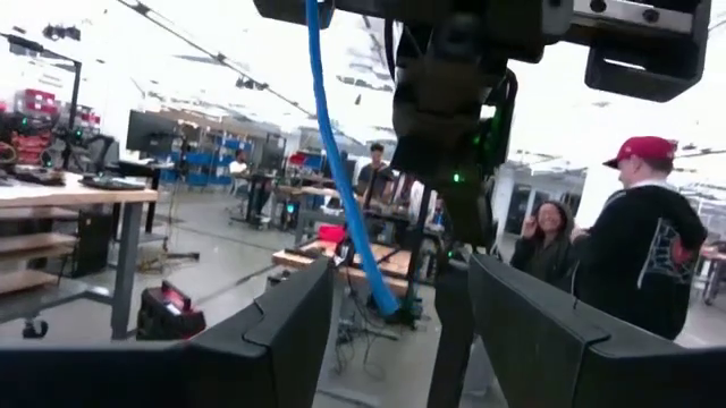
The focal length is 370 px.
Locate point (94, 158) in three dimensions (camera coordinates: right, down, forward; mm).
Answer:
(-2451, -443, 3294)

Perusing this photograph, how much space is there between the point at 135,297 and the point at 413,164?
10.092 ft

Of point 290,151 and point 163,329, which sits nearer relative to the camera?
point 163,329

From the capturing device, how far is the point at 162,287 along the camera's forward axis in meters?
2.216

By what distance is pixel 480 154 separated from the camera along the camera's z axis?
27.8 centimetres

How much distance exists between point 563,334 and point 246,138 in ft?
18.705

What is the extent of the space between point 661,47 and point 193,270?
13.389ft

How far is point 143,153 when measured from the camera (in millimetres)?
3597

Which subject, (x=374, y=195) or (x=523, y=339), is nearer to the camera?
(x=523, y=339)

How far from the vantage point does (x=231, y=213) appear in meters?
5.809

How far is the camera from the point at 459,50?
0.480ft

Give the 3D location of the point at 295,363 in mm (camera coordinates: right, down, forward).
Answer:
(-13, 29, 69)

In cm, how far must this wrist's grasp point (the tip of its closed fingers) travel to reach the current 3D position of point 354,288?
211.6

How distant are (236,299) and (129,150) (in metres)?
1.808

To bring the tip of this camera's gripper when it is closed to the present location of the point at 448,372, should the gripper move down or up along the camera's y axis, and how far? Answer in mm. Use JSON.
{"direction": "down", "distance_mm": 205}

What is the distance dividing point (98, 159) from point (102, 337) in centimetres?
181.8

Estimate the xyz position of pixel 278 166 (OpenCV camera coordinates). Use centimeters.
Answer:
(-129.3, -61.1, 547.9)

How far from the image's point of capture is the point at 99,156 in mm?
3318

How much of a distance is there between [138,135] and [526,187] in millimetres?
4487

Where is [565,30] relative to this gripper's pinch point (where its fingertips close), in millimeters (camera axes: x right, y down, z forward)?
(65, -86, 27)

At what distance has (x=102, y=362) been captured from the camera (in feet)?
0.115

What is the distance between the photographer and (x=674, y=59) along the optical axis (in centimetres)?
14.6

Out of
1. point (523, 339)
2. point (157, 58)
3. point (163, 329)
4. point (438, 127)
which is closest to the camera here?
point (523, 339)

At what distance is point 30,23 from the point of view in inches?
154.90

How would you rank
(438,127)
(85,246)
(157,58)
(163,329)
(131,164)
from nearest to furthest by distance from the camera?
(438,127)
(163,329)
(85,246)
(131,164)
(157,58)

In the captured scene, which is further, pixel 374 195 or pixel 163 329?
pixel 374 195

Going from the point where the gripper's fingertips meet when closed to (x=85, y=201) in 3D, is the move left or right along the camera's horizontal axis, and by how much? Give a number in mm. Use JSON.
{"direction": "left", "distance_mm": 1155}
